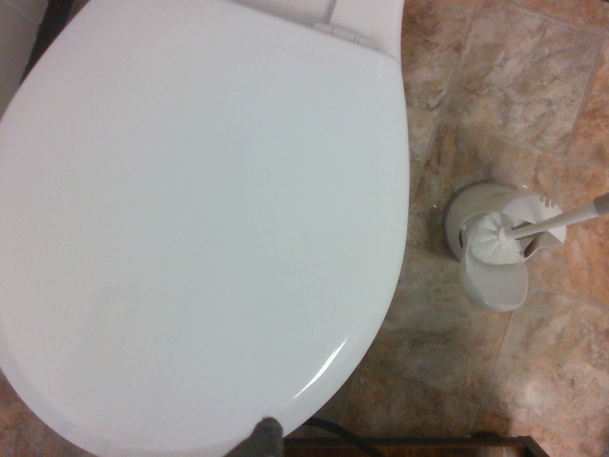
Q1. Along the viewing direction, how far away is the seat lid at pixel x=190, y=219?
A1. 48 centimetres

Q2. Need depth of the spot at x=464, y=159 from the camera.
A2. 115 centimetres

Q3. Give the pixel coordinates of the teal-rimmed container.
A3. not in view

